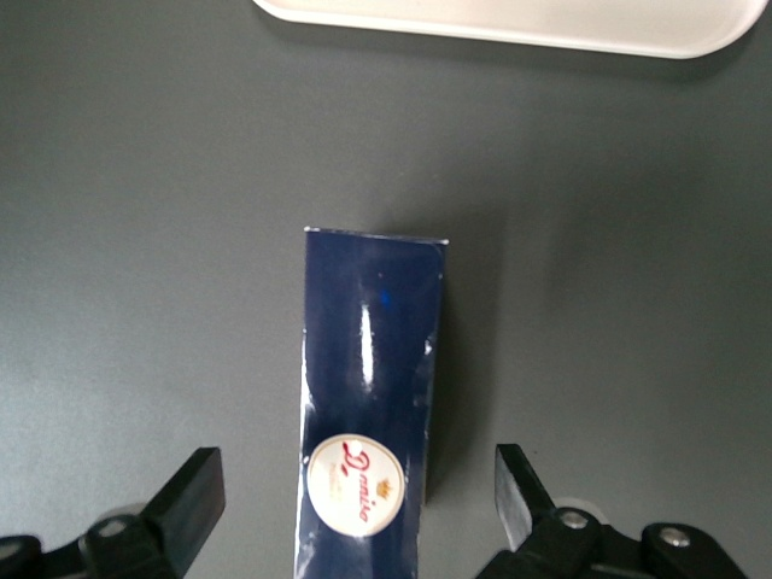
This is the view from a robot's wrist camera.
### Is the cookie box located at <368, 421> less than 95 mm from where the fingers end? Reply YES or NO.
YES

